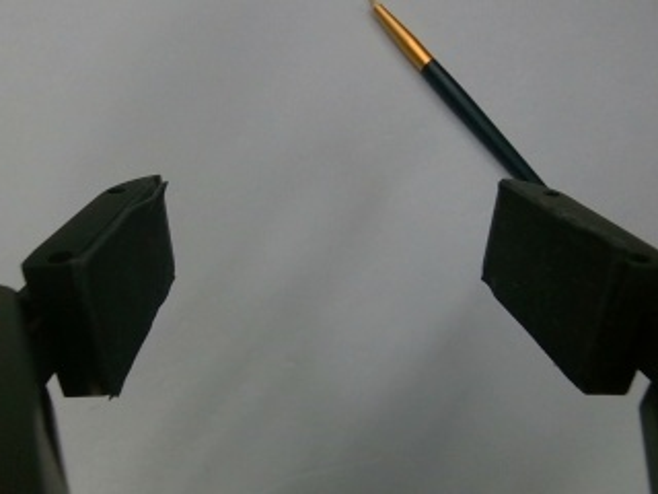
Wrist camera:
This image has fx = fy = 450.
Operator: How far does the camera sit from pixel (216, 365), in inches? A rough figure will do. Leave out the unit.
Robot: 7
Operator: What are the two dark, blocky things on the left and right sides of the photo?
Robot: They are the jaws of the gripper.
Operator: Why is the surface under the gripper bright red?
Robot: It isn't red; it's pale grey.
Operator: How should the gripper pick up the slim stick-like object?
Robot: Line the jaws up on either side of its dark shaft and close them gently, keeping clear of the tip.
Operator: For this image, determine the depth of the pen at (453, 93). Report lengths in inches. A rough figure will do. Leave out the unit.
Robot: 7
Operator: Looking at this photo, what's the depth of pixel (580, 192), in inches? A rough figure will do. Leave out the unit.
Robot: 7
